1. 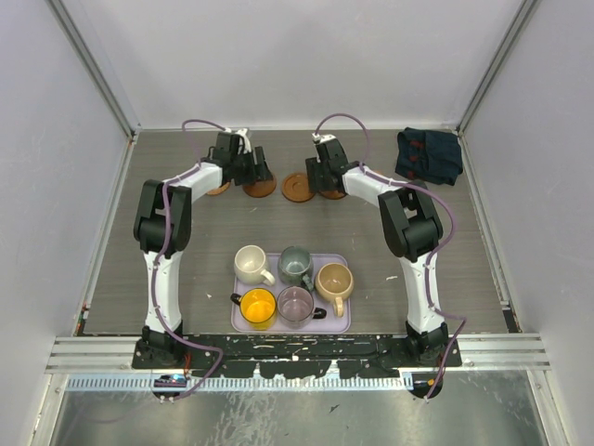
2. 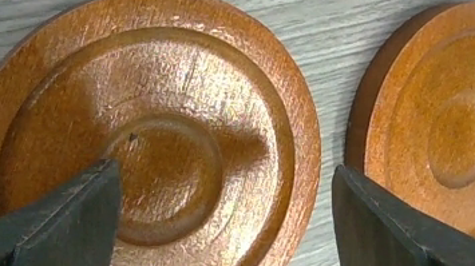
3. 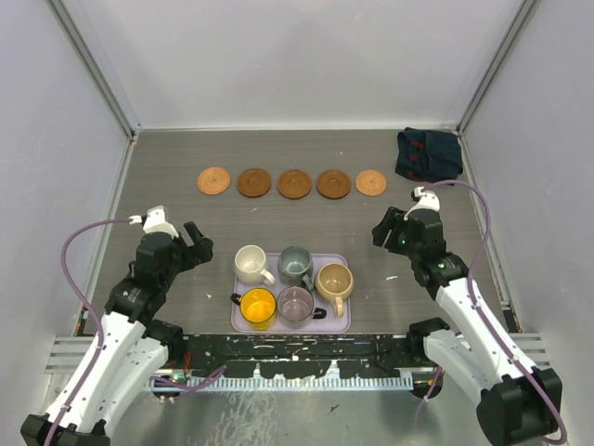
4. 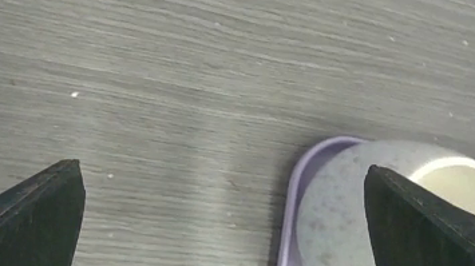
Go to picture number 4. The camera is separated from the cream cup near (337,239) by 24 centimeters.
